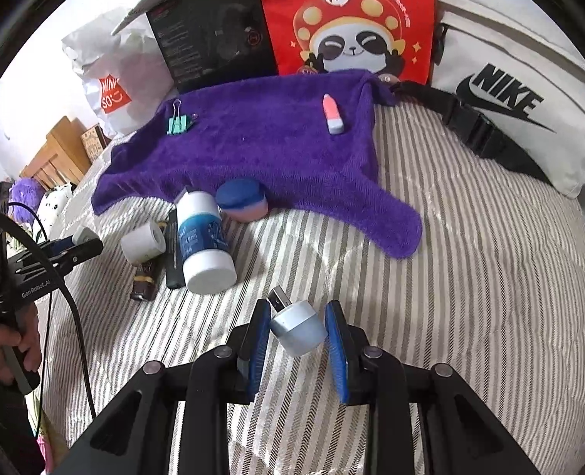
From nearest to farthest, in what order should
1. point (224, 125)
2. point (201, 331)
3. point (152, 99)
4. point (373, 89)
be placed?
point (201, 331) → point (373, 89) → point (224, 125) → point (152, 99)

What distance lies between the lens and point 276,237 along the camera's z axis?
0.590 ft

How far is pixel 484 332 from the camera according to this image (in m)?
0.110

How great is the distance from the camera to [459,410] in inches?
1.66

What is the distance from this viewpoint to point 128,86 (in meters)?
0.287

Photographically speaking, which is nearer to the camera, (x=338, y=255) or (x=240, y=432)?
(x=240, y=432)

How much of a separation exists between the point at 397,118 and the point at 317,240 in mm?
200

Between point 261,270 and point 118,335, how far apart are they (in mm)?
149

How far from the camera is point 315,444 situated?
9.8 centimetres

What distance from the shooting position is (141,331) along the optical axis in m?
0.155

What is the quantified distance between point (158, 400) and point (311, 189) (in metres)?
0.148

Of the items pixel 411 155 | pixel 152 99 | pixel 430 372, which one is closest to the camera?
pixel 430 372

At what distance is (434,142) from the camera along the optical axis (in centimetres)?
21.3

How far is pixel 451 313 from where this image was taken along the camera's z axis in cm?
12.3

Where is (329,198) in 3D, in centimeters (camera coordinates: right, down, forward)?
(2.5, -2.7, 16.1)

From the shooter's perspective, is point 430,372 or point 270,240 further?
point 270,240

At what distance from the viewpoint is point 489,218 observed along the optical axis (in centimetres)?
15.3

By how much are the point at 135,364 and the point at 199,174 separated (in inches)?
6.59

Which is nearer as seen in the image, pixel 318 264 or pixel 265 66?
pixel 318 264

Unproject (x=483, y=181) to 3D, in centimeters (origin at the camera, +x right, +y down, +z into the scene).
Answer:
(18.9, -5.8, 17.5)

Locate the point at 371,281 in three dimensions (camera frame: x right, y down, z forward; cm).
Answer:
(5.2, 2.9, 14.8)

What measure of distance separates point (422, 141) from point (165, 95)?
463mm
